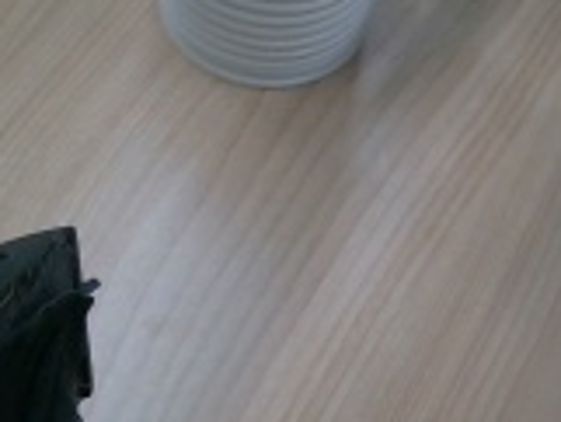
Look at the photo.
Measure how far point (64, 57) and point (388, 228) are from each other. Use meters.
approx. 0.119 meters
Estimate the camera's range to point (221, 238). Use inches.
approx. 9.1 inches
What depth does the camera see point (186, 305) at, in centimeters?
approx. 22.1 centimeters
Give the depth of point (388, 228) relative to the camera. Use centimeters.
approx. 23.6 centimeters
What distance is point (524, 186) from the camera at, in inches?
approx. 9.7 inches
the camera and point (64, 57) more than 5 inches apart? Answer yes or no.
yes
